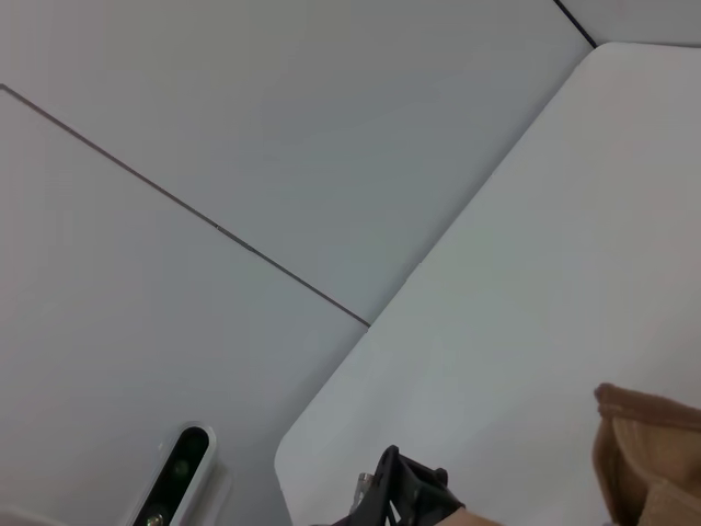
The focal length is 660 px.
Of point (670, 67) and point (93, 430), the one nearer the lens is point (670, 67).
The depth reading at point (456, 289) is 26.6 inches.
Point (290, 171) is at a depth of 26.6 inches.
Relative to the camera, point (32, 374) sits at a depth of 26.4 inches.
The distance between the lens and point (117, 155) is 24.3 inches.
